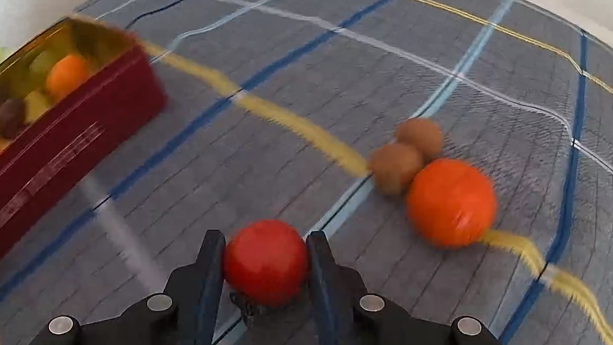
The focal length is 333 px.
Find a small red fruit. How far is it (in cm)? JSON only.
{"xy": [266, 262], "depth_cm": 10.2}
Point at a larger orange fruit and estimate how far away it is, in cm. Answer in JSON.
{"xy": [449, 201], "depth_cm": 10.9}
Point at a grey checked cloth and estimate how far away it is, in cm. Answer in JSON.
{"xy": [369, 47], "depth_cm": 23.2}
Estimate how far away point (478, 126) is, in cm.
16.4
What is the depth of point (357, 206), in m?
0.147
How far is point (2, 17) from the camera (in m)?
0.703
